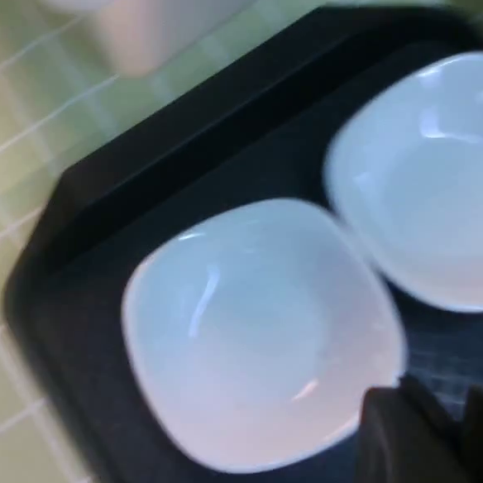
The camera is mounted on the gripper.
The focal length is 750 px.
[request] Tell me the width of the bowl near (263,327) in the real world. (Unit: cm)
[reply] 12.2 cm
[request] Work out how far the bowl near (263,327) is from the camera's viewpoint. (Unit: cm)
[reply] 37.1 cm
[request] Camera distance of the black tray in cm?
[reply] 40.1 cm
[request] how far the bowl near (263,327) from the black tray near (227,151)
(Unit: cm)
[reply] 9.7 cm
